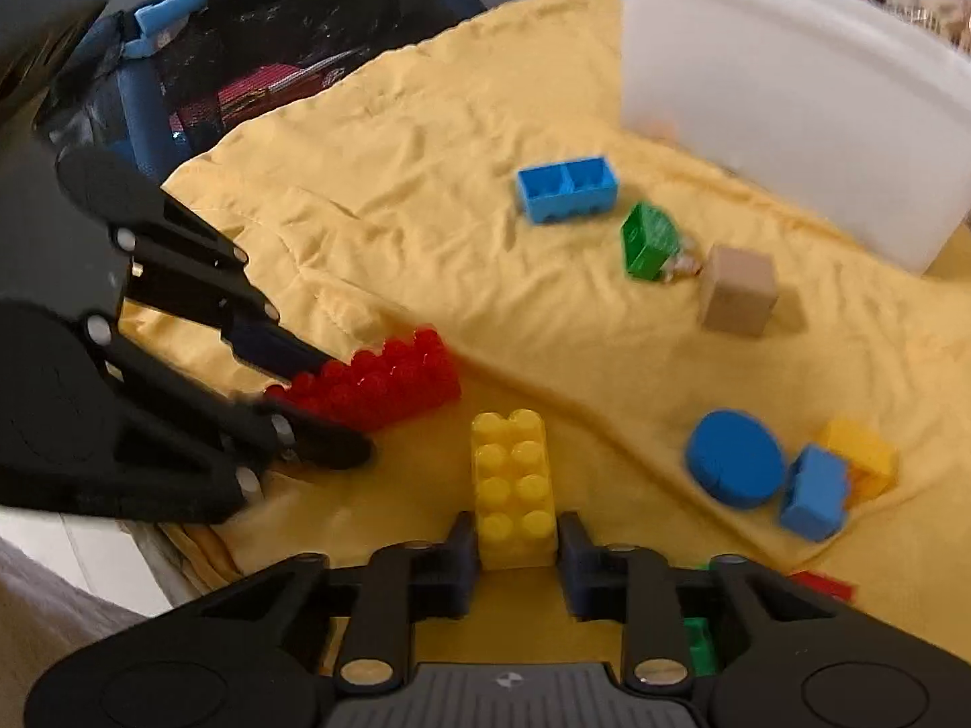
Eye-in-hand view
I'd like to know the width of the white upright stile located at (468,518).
I don't see any white upright stile in this image.
will need to grip the yellow brick located at (514,489), how wide is it
The physical width of the yellow brick located at (514,489) comes out to 22 mm.
